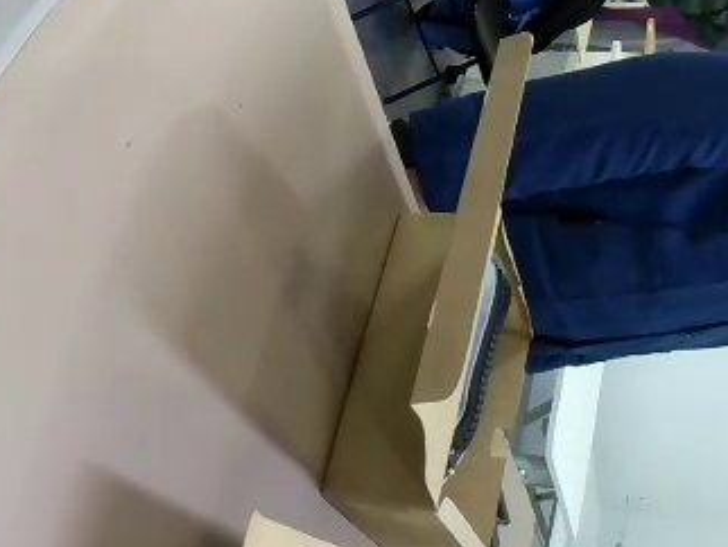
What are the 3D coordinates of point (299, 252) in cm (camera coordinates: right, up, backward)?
(-4.1, 1.4, -51.6)

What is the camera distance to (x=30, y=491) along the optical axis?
309 millimetres

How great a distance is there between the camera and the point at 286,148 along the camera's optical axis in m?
0.49

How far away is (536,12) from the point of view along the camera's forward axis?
2.31 meters

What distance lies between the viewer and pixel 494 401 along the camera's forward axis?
744 mm

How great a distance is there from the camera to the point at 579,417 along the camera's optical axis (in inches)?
67.90

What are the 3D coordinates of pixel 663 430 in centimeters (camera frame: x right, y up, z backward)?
(130.0, -67.2, -335.5)

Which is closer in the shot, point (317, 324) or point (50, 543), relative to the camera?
point (50, 543)

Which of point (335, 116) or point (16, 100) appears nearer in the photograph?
point (16, 100)

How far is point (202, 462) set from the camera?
424mm

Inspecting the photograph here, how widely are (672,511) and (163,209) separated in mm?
3886

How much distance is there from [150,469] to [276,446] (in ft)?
0.41

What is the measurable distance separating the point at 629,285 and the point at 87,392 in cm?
67.3

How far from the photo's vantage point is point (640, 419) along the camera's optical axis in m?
3.35

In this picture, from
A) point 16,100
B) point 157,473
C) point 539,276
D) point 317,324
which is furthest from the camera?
point 539,276

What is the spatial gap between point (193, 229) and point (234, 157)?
52 millimetres

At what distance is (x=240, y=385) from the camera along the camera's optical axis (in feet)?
1.50

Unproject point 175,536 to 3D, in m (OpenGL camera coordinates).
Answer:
(-0.100, -0.132, -0.400)

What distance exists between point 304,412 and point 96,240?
22.4 centimetres

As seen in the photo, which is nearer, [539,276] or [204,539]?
[204,539]

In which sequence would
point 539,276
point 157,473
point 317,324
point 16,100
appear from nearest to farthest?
1. point 16,100
2. point 157,473
3. point 317,324
4. point 539,276

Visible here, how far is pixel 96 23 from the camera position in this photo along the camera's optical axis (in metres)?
0.33

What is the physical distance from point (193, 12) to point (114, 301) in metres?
0.15
